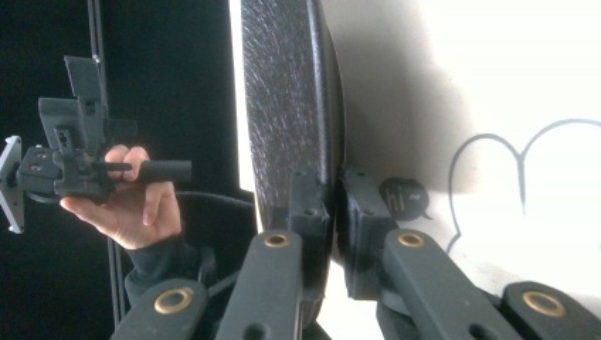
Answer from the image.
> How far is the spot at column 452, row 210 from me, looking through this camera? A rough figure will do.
0.11 m
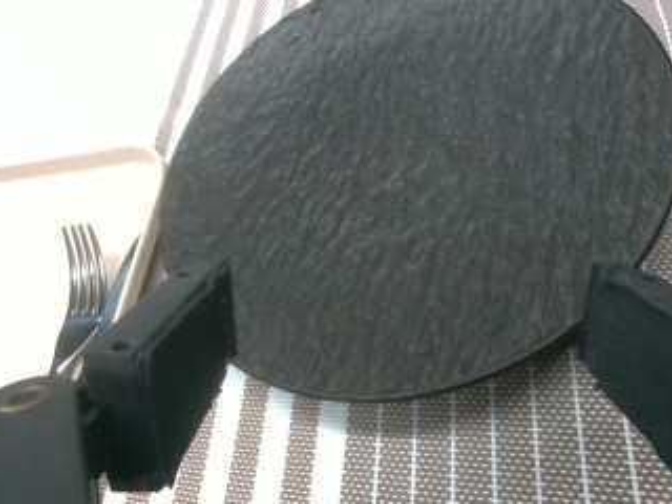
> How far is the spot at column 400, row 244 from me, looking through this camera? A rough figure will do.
0.17 m
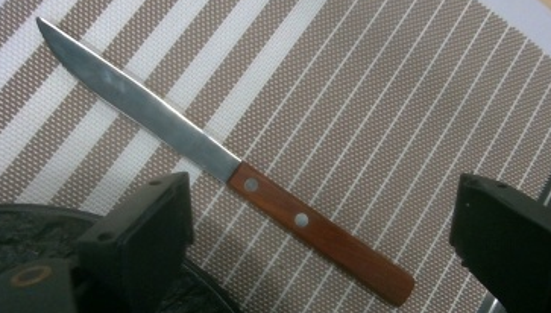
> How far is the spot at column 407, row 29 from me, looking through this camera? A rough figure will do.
0.17 m
